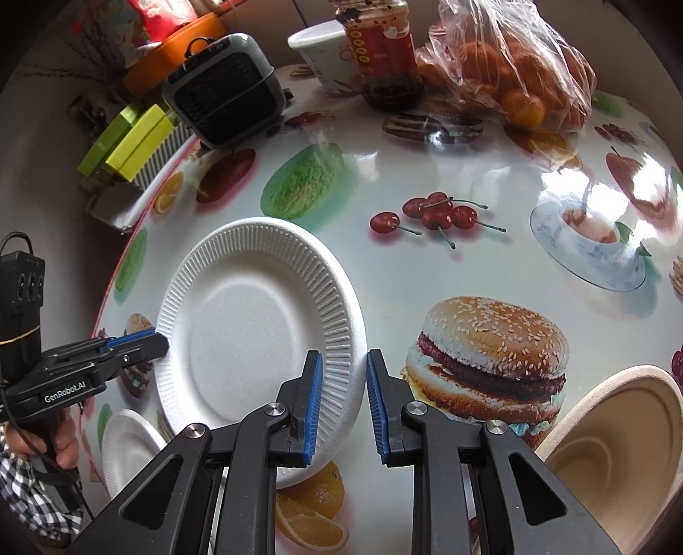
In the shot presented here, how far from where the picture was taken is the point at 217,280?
186mm

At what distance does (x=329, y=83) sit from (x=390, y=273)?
0.841 ft

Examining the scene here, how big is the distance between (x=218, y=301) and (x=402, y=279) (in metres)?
0.133

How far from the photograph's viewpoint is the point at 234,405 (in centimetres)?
15.4

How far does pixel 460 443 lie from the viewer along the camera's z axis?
6.6 cm

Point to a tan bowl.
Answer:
(619,452)

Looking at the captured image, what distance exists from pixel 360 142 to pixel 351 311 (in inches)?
6.34

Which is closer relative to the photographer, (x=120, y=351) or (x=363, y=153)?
(x=120, y=351)

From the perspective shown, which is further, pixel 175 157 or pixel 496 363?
pixel 175 157

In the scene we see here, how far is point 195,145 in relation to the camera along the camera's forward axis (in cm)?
33.2

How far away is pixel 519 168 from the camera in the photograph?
0.150 m

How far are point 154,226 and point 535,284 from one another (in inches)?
15.73

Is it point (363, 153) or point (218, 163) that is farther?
point (218, 163)

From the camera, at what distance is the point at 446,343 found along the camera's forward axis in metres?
0.129

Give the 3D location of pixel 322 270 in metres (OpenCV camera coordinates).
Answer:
(-0.010, -0.011, 0.140)

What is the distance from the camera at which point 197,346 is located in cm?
17.9

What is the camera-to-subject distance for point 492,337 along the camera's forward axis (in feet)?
0.399

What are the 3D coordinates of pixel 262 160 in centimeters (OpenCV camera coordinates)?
(-8.2, -13.6, 24.1)
